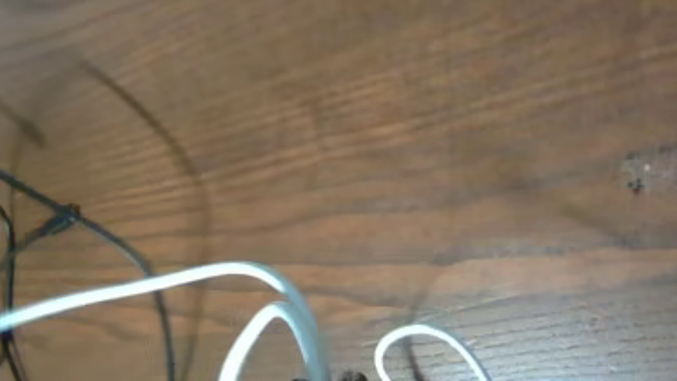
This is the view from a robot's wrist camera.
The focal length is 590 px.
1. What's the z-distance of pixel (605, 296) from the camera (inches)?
9.4 in
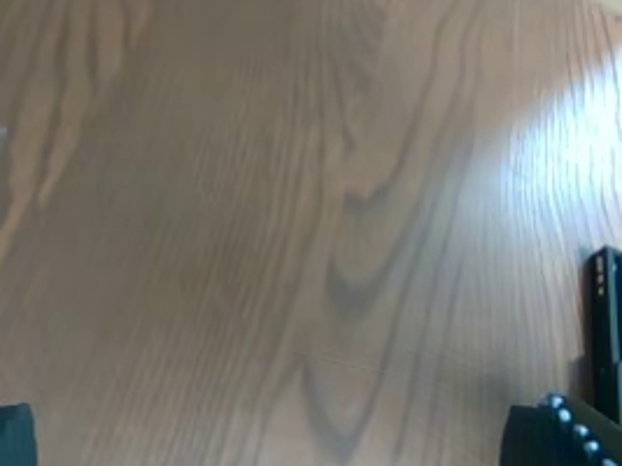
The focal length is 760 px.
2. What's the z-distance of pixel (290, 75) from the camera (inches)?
22.8 in
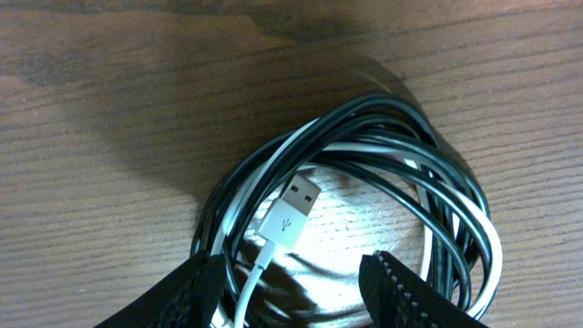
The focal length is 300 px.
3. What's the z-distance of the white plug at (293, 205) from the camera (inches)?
4.0 in
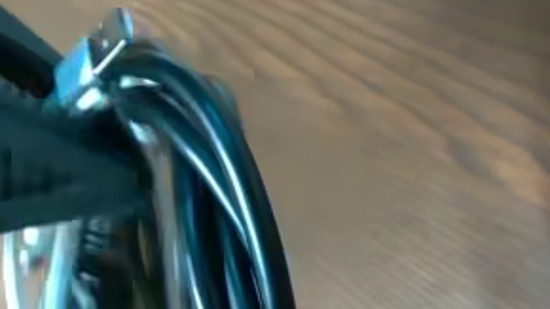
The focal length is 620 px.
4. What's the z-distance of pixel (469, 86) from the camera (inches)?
12.4 in
